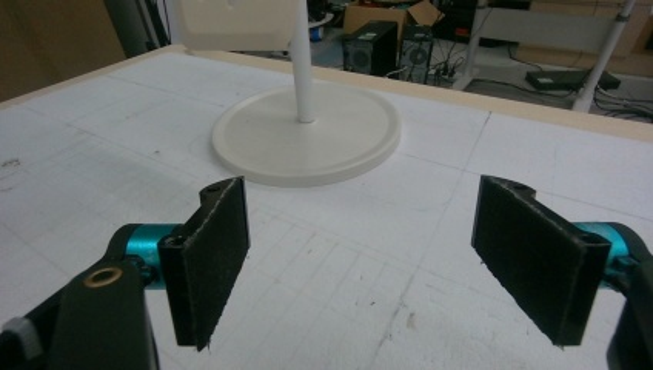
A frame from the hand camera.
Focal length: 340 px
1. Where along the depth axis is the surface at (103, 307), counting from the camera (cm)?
Judging by eye, the surface at (103, 307) is 5.5 centimetres from the camera.
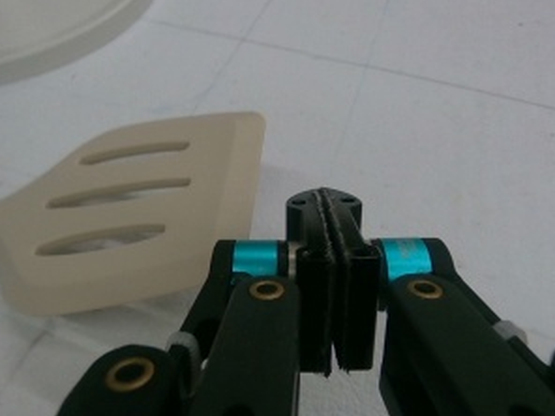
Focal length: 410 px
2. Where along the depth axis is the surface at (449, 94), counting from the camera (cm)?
Judging by eye, the surface at (449, 94) is 20.9 centimetres from the camera.
